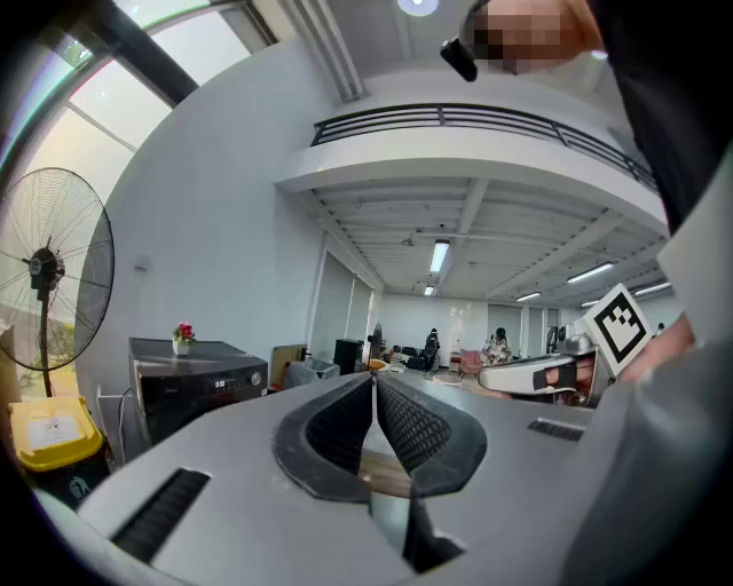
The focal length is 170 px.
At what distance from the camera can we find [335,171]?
4.371ft

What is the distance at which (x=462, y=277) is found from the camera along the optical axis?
4460 mm

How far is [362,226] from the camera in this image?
2.707 metres

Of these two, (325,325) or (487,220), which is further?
(325,325)

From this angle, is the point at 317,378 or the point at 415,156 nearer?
the point at 415,156

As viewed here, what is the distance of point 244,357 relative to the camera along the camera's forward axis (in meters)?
0.757

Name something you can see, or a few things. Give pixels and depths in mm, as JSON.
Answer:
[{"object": "dial", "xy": [255, 379], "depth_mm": 677}]

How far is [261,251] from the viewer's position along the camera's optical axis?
59.43 inches

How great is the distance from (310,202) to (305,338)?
6.075 ft

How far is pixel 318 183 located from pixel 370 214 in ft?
3.298

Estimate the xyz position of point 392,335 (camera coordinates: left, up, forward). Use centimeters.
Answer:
(-74.3, -154.0, 577.6)

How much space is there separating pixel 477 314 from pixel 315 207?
5.673 meters

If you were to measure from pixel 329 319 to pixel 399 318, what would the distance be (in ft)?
10.303

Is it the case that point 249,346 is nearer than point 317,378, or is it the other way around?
point 249,346

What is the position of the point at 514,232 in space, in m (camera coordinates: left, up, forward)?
(-2.162, 0.877, 2.072)

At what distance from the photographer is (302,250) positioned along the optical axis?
2.144 m

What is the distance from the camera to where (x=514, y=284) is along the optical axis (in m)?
3.924

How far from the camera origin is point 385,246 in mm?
3372
